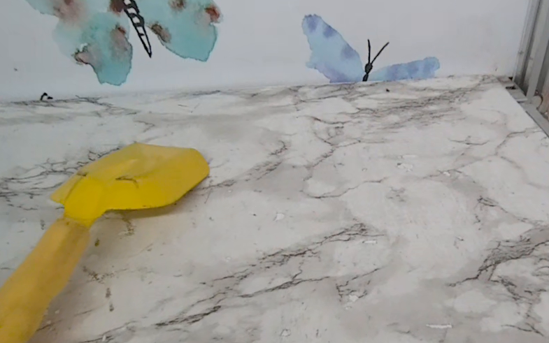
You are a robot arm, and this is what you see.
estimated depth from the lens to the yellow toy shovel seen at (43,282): 23.8 centimeters
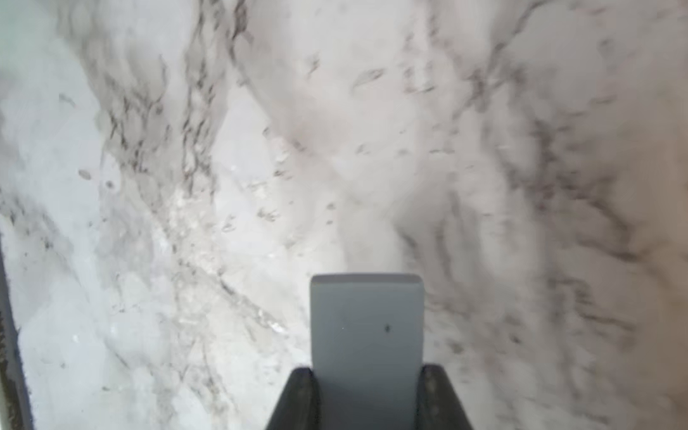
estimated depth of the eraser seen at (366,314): 9.0 centimeters
